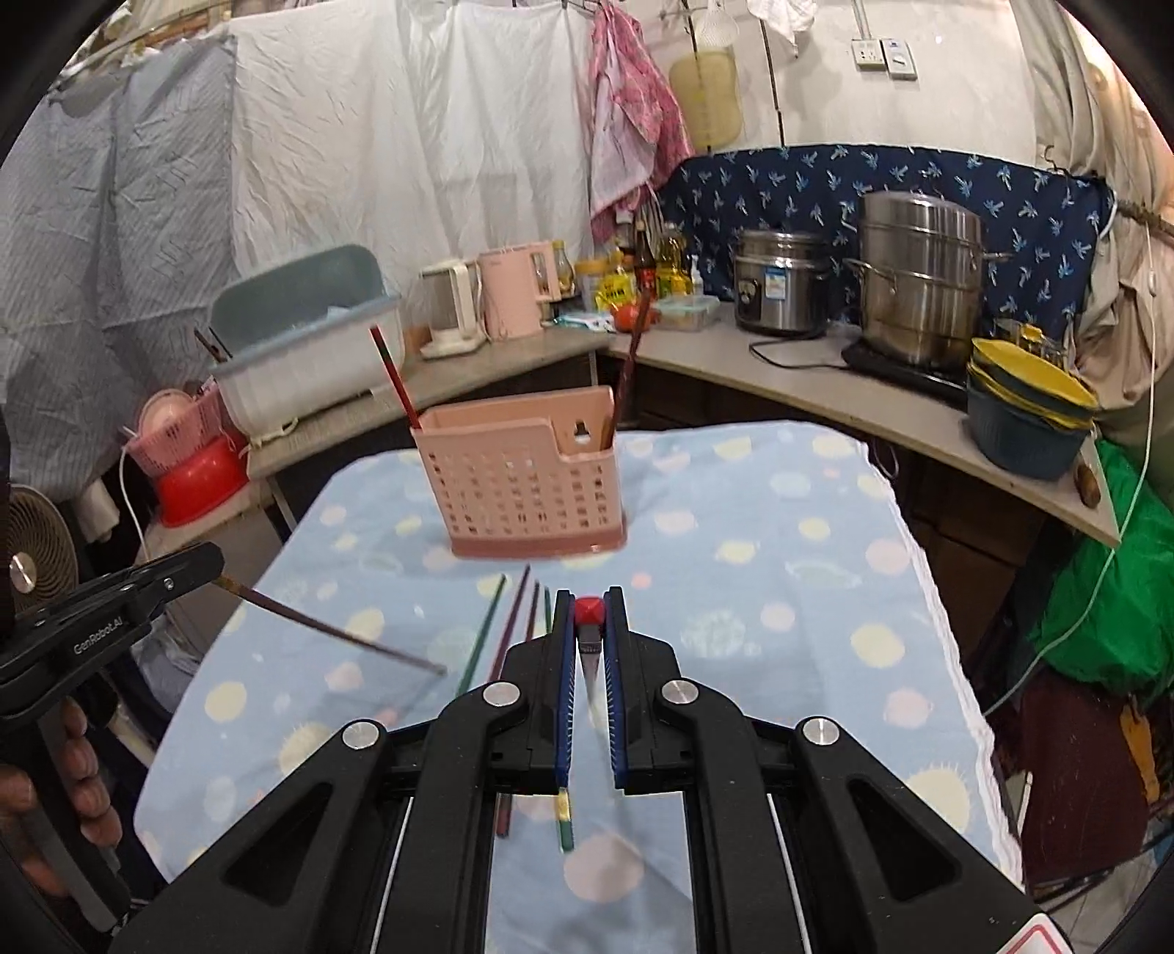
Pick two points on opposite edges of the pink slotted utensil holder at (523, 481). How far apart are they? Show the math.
Actual span ≈ 16.2 cm
Opposite edges: (510, 397), (530, 557)
Span in the image = sqrt((530 - 510)^2 + (557 - 397)^2) = 161 px
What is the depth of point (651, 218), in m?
1.318
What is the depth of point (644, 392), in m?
1.150
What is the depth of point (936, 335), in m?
0.618
